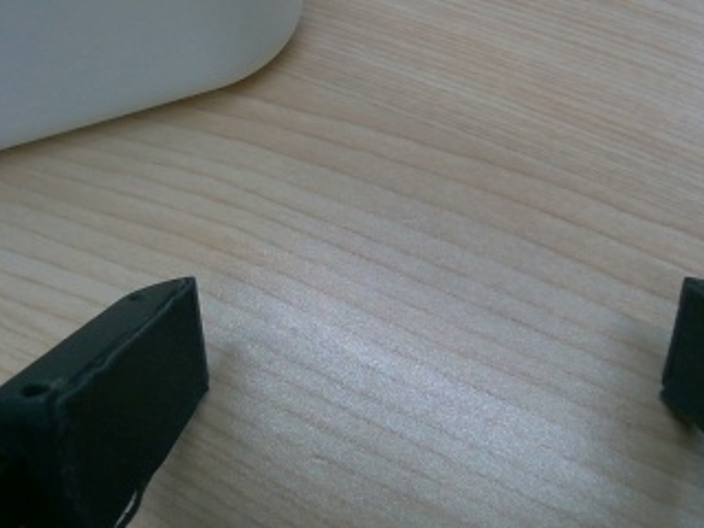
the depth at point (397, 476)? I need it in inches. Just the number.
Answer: 3.7
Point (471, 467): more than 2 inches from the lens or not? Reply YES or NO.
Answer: YES
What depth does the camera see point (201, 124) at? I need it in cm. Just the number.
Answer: 13.3
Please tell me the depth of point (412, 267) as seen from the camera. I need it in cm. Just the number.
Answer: 11.1
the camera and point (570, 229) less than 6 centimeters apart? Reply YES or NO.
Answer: NO
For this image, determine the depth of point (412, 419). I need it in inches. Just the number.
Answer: 3.8
